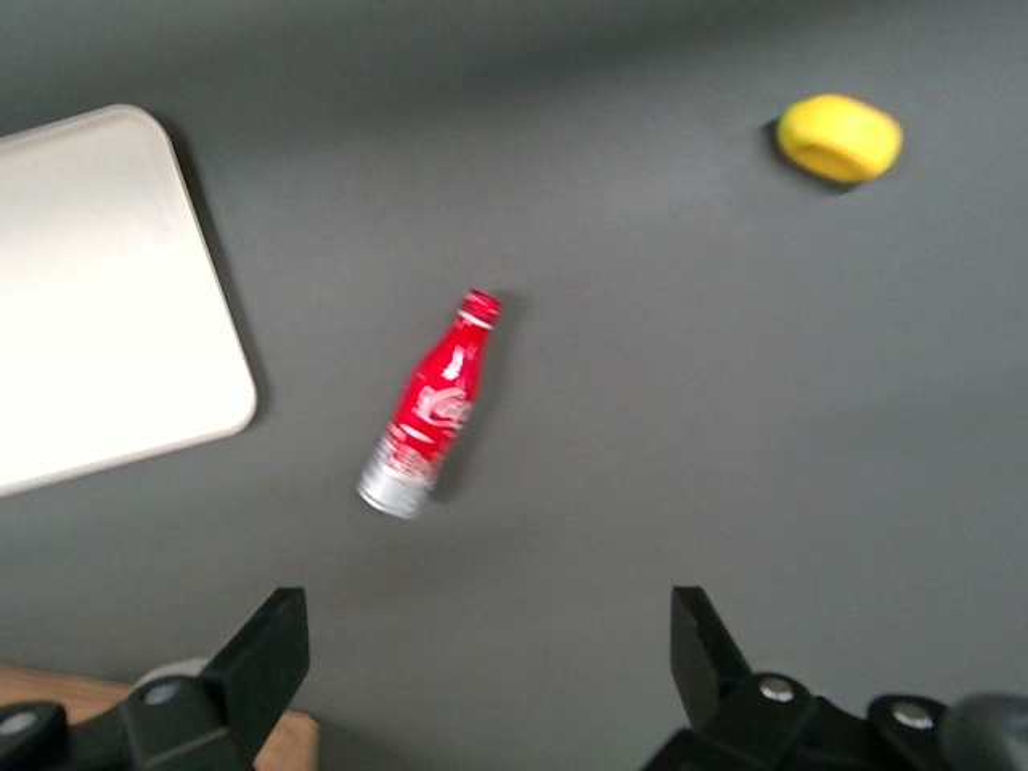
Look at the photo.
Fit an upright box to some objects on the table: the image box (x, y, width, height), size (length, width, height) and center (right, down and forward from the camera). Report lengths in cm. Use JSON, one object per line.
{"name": "yellow lemon", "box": [776, 93, 127, 90], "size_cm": [8.2, 4.7, 5.1], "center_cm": [23.3, -17.9, 44.7]}
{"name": "red bottle", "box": [358, 289, 143, 230], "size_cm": [19.1, 5.4, 3.7], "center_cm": [-6.3, 1.5, 49.6]}

